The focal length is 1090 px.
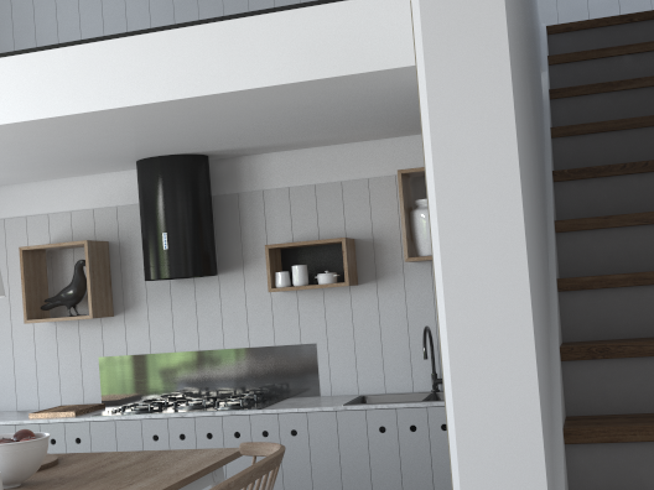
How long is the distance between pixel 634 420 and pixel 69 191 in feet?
14.4

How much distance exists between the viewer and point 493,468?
2.30 metres

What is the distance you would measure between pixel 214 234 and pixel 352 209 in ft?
2.69

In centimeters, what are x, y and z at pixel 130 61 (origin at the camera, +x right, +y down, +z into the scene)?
(-80, -75, 442)

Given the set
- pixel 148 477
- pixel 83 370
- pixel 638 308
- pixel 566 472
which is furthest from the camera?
pixel 83 370

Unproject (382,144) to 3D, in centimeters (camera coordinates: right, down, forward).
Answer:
(30, -56, 612)

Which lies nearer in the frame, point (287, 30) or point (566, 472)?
point (566, 472)

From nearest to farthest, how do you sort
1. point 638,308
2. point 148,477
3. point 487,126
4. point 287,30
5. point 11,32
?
1. point 487,126
2. point 638,308
3. point 148,477
4. point 287,30
5. point 11,32

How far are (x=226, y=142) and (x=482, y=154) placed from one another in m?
3.51

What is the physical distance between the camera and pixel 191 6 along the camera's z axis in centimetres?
444

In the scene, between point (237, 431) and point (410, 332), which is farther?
point (410, 332)

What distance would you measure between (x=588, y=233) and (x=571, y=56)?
134 cm

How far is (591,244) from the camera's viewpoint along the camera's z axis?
3630 mm

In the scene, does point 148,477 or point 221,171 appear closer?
point 148,477

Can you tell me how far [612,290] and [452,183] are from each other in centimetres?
119

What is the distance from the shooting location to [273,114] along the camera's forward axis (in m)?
4.95

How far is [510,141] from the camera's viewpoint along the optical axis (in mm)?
2312

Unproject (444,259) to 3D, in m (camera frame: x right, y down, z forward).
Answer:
(0.24, 0.03, 2.34)

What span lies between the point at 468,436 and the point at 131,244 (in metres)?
4.39

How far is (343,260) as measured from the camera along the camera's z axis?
5.89 metres

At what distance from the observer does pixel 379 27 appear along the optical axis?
13.7 ft

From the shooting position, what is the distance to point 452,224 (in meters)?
2.34

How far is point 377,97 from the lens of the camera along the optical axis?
4.76m
